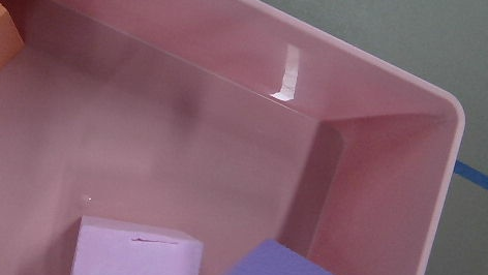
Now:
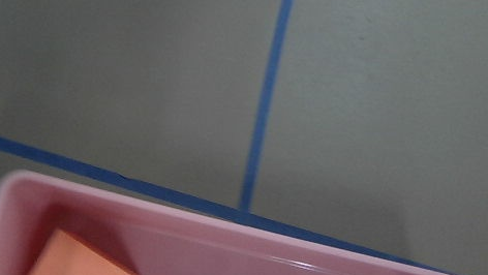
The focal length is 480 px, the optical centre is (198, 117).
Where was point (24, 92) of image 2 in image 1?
out of view
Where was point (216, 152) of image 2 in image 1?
out of view
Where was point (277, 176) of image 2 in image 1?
out of view
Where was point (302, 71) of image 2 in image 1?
out of view
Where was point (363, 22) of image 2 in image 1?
out of view
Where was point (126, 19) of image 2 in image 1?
out of view
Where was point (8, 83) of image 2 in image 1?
out of view
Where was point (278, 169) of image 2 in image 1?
out of view
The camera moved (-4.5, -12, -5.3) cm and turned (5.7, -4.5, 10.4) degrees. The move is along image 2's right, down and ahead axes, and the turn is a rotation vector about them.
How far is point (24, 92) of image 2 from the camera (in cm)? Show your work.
In image 1: out of view, so can't triangulate
Estimated depth ≈ 39.9 cm
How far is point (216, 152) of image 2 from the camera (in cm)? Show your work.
In image 1: out of view, so can't triangulate
Estimated depth ≈ 40.1 cm
